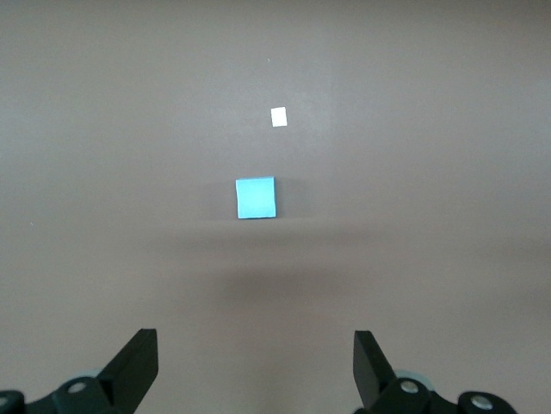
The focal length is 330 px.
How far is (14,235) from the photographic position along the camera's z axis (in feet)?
1.936

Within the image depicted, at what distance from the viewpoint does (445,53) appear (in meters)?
0.535

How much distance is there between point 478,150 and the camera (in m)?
0.559

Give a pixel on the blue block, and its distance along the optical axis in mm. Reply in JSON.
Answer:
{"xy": [256, 197], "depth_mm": 538}

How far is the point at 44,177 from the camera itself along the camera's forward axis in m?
0.572

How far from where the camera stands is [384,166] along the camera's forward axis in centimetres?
56.6

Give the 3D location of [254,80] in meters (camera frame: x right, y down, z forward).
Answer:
(-0.039, -0.212, 0.544)

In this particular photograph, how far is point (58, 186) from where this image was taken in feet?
1.886

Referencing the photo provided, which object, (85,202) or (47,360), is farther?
(47,360)

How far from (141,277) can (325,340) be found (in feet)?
1.169

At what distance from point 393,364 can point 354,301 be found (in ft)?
0.477

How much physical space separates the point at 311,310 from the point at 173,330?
258mm

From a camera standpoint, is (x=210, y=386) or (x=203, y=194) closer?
(x=203, y=194)

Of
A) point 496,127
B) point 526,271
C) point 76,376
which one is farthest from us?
point 76,376

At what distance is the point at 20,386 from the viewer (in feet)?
2.082

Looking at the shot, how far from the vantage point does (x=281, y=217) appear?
22.92 inches

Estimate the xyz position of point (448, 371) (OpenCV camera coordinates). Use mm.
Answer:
(322, 302, 623)

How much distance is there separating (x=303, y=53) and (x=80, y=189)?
442 millimetres
